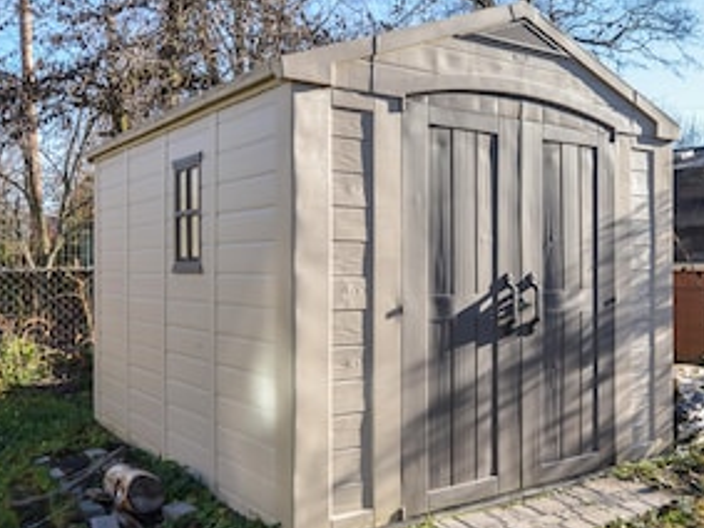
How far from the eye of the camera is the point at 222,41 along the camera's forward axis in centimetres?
1081

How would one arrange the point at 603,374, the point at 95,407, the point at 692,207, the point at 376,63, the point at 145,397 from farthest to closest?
the point at 692,207 → the point at 95,407 → the point at 145,397 → the point at 603,374 → the point at 376,63

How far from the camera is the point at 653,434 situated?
16.4ft

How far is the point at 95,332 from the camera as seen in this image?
665 centimetres

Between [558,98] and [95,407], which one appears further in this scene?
[95,407]

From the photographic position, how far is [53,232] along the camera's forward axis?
11.7 m

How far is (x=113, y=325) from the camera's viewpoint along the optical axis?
631 centimetres

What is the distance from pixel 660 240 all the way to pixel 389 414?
2395 mm

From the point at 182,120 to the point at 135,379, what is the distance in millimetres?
2002

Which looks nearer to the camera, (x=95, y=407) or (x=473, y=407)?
(x=473, y=407)

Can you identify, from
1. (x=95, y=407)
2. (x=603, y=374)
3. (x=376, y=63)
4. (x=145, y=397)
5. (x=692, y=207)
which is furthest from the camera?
(x=692, y=207)

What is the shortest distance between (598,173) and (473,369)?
1.58 m

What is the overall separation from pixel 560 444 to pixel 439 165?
1.87 meters

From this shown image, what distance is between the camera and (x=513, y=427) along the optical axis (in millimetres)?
4317

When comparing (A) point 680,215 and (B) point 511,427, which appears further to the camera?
(A) point 680,215

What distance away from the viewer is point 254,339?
399 centimetres

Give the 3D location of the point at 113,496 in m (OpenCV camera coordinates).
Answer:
(-1.29, 1.30, 4.56)

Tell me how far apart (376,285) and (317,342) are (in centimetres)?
43

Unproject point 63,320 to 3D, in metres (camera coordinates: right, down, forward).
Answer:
(-3.14, 0.63, 9.22)

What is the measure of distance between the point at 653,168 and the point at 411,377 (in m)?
2.44

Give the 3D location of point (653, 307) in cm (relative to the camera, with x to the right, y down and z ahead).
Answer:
(208, 30, 498)

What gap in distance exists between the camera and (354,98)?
3.86 metres

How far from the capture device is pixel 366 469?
3.88 meters
